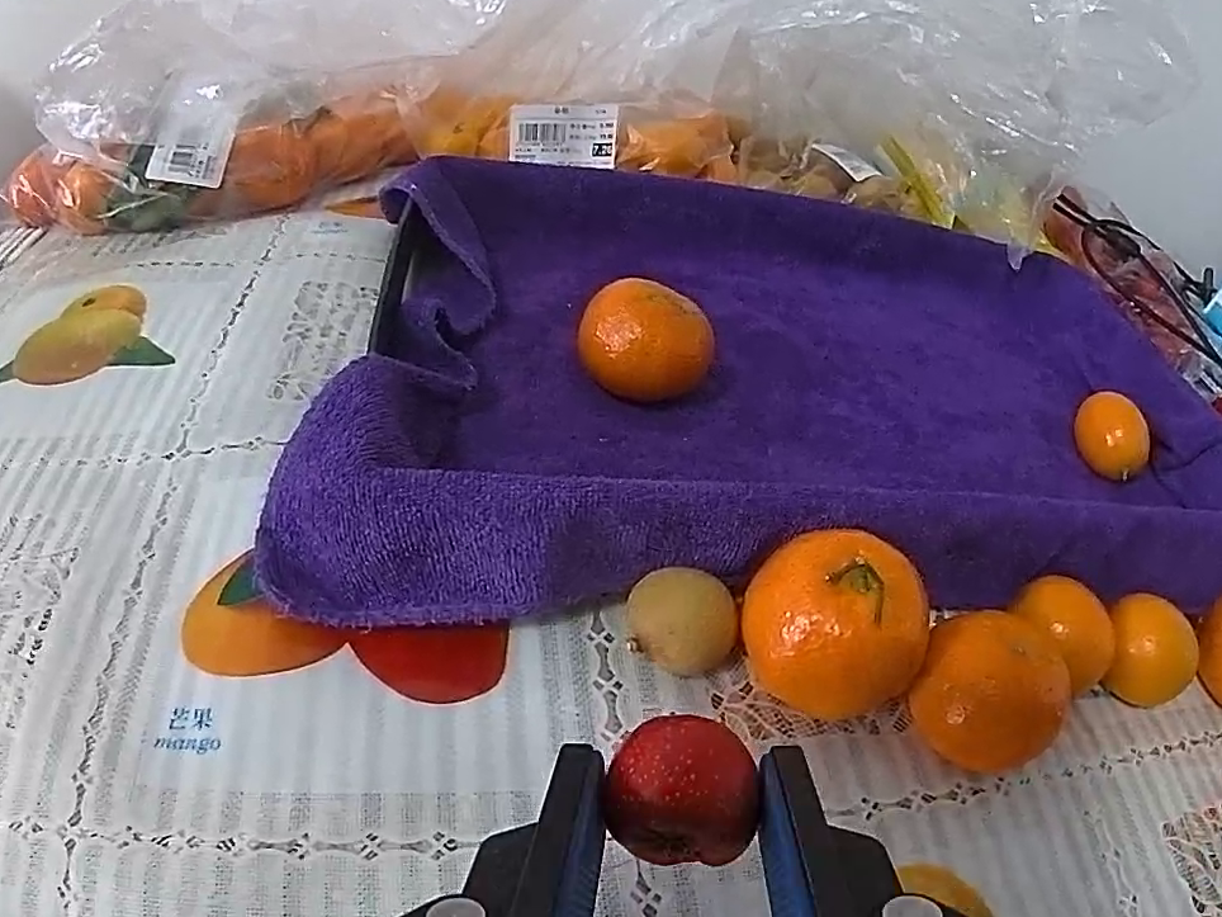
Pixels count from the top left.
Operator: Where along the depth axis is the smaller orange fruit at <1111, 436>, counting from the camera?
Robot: 27.1 centimetres
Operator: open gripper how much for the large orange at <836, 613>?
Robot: 4.2 centimetres
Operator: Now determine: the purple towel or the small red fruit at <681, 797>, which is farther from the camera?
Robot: the purple towel
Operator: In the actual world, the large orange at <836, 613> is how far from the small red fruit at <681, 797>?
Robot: 6.8 centimetres
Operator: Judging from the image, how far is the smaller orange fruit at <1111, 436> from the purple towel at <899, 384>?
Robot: 8.9 centimetres
